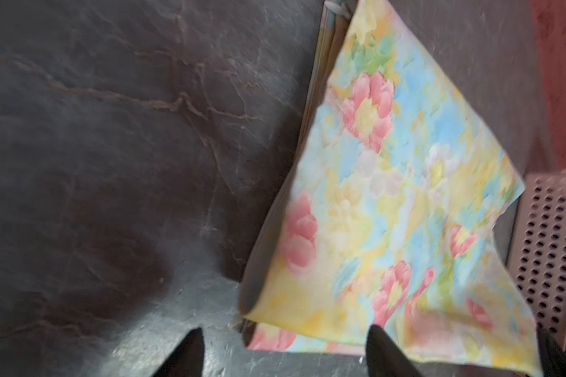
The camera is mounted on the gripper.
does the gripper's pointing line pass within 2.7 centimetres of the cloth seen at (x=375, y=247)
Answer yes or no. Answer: no
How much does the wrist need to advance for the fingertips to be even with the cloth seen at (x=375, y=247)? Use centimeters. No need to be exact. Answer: about 7 centimetres
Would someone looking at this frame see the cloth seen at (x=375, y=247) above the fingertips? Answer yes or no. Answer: yes
